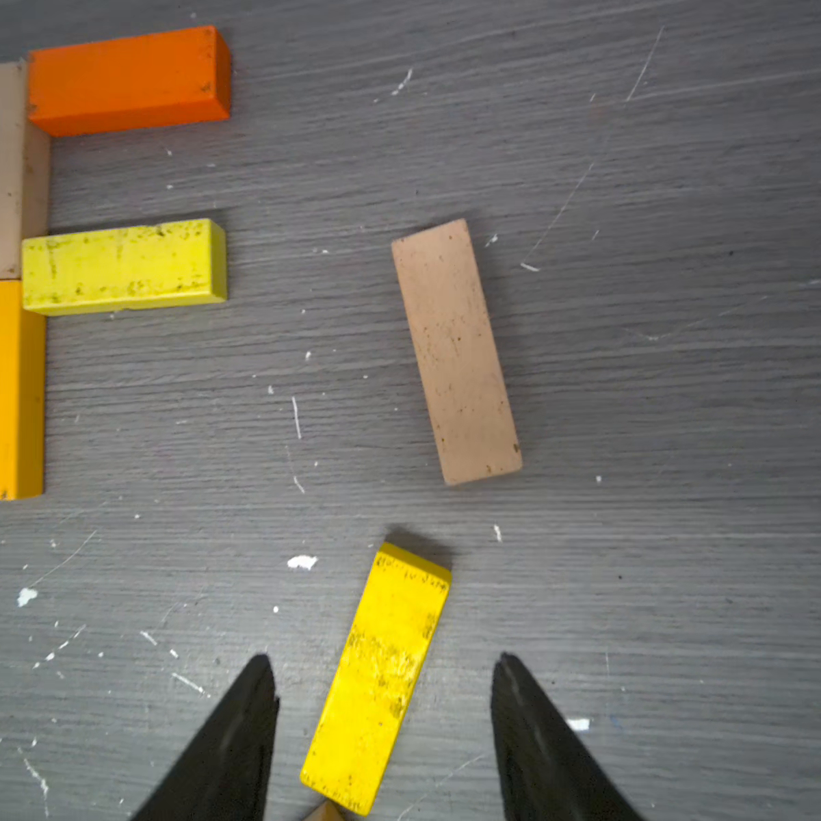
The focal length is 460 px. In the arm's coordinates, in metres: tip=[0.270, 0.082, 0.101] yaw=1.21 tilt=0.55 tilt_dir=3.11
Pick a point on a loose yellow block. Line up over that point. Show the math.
Loose yellow block: at (404, 605)
Where the gripper would land: (438, 570)
Gap right in the image ≈ -0.013 m
Gap up in the image ≈ -0.013 m
Image right, in the arm's axes = (cos(yaw), sin(yaw)) = (cos(1.21), sin(1.21)) = (0.353, 0.936)
Image up, in the arm's axes = (-sin(yaw), cos(yaw)) = (-0.936, 0.353)
Move = gap right * image right + gap up * image up = -0.013 * (0.353, 0.936) + (-0.013) * (-0.936, 0.353) = (0.008, -0.017) m
New position = tip + move = (0.270, 0.082) + (0.008, -0.017) = (0.278, 0.065) m
Length of the move = sqrt(0.008^2 + (-0.017)^2) = 0.019 m
Already lined up (within 0.02 m)? 0.019 < 0.02, so yes
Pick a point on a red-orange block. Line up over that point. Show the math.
Red-orange block: at (129, 79)
Where the gripper would land: (438, 570)
Gap right in the image ≈ -0.134 m
Gap up in the image ≈ 0.190 m
Image right, in the arm's axes = (cos(yaw), sin(yaw)) = (cos(1.21), sin(1.21)) = (0.353, 0.936)
Image up, in the arm's axes = (-sin(yaw), cos(yaw)) = (-0.936, 0.353)
Move = gap right * image right + gap up * image up = -0.134 * (0.353, 0.936) + 0.190 * (-0.936, 0.353) = (-0.225, -0.058) m
New position = tip + move = (0.270, 0.082) + (-0.225, -0.058) = (0.045, 0.024) m
Length of the move = sqrt((-0.225)^2 + (-0.058)^2) = 0.232 m
Already lined up (within 0.02 m)? 0.232 >= 0.02, so no
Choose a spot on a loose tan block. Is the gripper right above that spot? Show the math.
Loose tan block: at (455, 353)
Where the gripper would land: (438, 570)
Gap right in the image ≈ 0.007 m
Gap up in the image ≈ 0.076 m
Image right, in the arm's axes = (cos(yaw), sin(yaw)) = (cos(1.21), sin(1.21)) = (0.353, 0.936)
Image up, in the arm's axes = (-sin(yaw), cos(yaw)) = (-0.936, 0.353)
Move = gap right * image right + gap up * image up = 0.007 * (0.353, 0.936) + 0.076 * (-0.936, 0.353) = (-0.069, 0.033) m
New position = tip + move = (0.270, 0.082) + (-0.069, 0.033) = (0.201, 0.115) m
Length of the move = sqrt((-0.069)^2 + 0.033^2) = 0.076 m
Lined up (within 0.02 m)? 0.076 >= 0.02, so no
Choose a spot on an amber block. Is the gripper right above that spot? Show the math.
Amber block: at (1, 392)
Where the gripper would land: (438, 570)
Gap right in the image ≈ -0.197 m
Gap up in the image ≈ 0.064 m
Image right, in the arm's axes = (cos(yaw), sin(yaw)) = (cos(1.21), sin(1.21)) = (0.353, 0.936)
Image up, in the arm's axes = (-sin(yaw), cos(yaw)) = (-0.936, 0.353)
Move = gap right * image right + gap up * image up = -0.197 * (0.353, 0.936) + 0.064 * (-0.936, 0.353) = (-0.129, -0.162) m
New position = tip + move = (0.270, 0.082) + (-0.129, -0.162) = (0.141, -0.080) m
Length of the move = sqrt((-0.129)^2 + (-0.162)^2) = 0.207 m
Lined up (within 0.02 m)? 0.207 >= 0.02, so no
